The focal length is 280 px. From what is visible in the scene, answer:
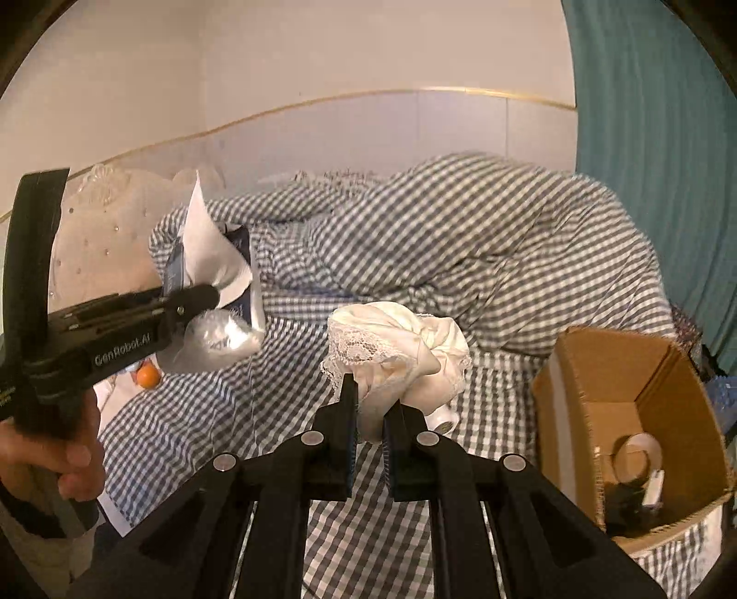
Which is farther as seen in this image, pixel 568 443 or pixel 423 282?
pixel 423 282

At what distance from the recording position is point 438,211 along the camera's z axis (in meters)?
0.425

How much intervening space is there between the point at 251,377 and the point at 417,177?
0.444m

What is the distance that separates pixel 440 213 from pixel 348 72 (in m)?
1.105

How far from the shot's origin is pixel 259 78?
108.1 cm

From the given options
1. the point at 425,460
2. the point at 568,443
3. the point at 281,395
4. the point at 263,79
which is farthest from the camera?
the point at 263,79

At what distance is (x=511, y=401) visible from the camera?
37.9cm

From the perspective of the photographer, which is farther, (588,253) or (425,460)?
(588,253)

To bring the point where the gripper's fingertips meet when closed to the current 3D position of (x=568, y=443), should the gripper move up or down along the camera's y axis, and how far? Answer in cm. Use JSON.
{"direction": "down", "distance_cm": 9.5}

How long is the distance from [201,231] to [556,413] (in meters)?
0.371

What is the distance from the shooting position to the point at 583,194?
40.6 cm

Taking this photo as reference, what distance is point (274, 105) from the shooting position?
115.9 centimetres

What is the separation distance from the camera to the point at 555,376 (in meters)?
0.281

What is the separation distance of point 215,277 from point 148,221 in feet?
4.580

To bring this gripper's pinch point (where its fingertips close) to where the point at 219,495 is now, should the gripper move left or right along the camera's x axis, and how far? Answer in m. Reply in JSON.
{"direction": "left", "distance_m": 0.037}

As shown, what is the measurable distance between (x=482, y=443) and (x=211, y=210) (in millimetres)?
709

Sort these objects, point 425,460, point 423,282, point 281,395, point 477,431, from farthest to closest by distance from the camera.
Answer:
point 423,282 → point 281,395 → point 477,431 → point 425,460

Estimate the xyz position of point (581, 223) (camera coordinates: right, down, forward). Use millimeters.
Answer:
(391, -157, 397)

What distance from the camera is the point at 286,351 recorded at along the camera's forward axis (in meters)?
0.538

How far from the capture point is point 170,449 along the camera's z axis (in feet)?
1.082

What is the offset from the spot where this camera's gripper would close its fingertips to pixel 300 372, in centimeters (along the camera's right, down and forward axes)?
(-12.1, 7.5, 35.3)

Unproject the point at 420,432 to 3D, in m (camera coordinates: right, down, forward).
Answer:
(0.017, 0.041, 0.087)

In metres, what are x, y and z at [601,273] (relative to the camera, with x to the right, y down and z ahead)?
(0.390, -0.061, 0.356)

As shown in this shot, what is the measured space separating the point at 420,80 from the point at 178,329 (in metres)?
1.298

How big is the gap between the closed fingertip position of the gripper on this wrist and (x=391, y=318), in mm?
34

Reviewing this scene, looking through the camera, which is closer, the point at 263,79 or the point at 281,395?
the point at 281,395

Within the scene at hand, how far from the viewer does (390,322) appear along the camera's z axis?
0.438ft
